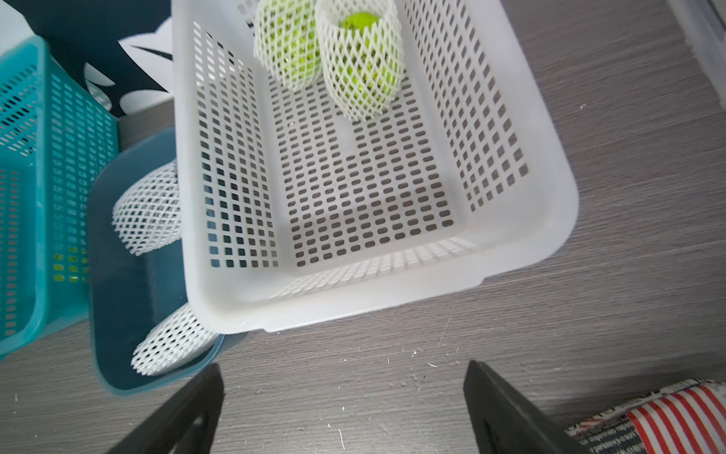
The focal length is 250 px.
the teal basket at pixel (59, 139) lateral position vs fingertips:
13.2 in to the left
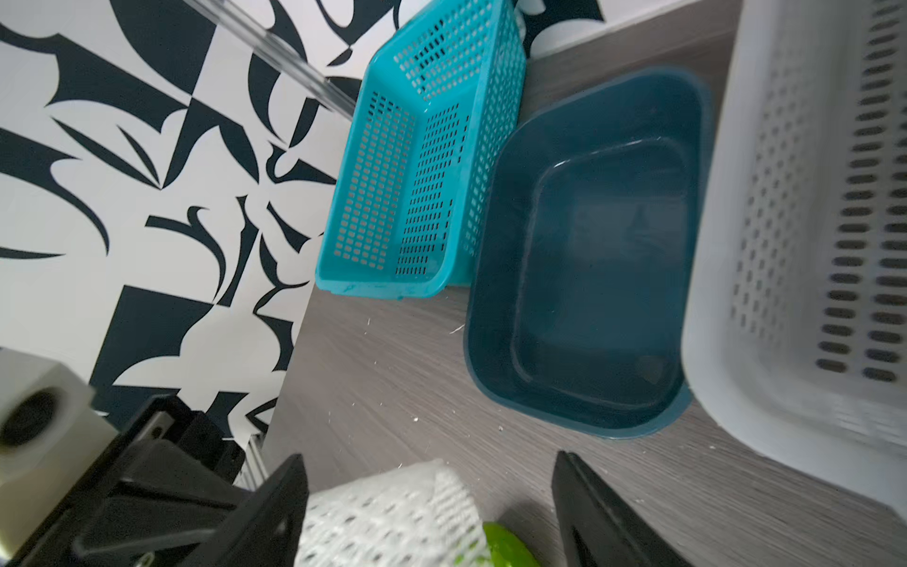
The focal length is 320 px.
the white basket at pixel (795, 329) lateral position vs fingertips:
8.3 in to the right
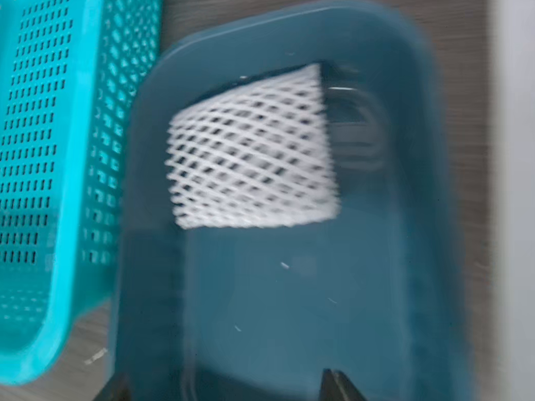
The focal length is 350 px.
the blue tray at pixel (242, 308) lateral position vs fingertips:
0.2 in to the right
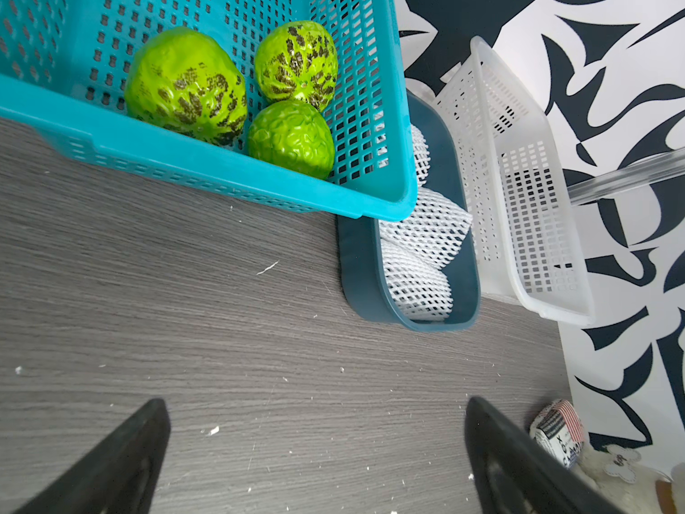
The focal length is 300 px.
the bare custard apple at pixel (186, 83) lateral position vs fingertips:
2.8 in to the left
